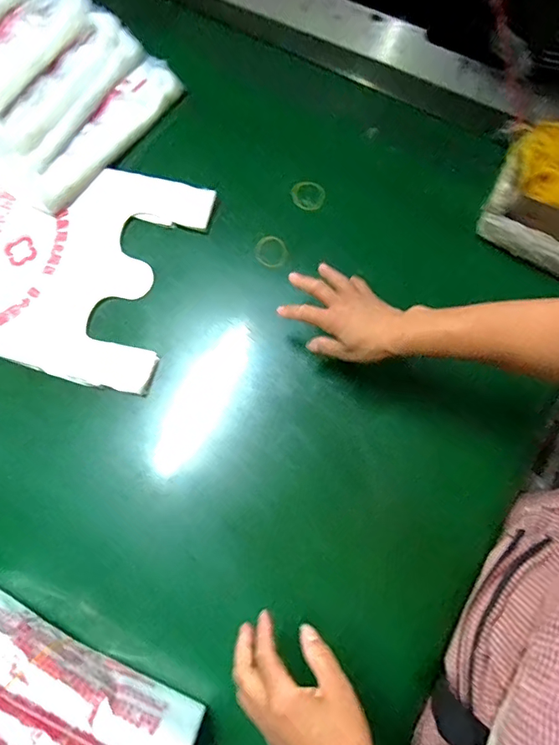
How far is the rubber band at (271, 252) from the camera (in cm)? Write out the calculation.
Edge pixels: (254, 252), (287, 252)
True span ≈ 4.6 cm
Span in the image = 287 - 254 = 33 px
Focal length ≈ 470 px
Distance from the camera = focal length * true span / span in the image = 470 * 4.6 / 33 = 65.5 cm
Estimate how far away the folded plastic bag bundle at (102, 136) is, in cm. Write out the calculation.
Edge pixels: (40, 201), (171, 70)
True span ≈ 26.5 cm
Span in the image = sqrt((171 - 40)^2 + (201 - 70)^2) = 185 px
Distance from the camera = focal length * true span / span in the image = 470 * 26.5 / 185 = 67.3 cm
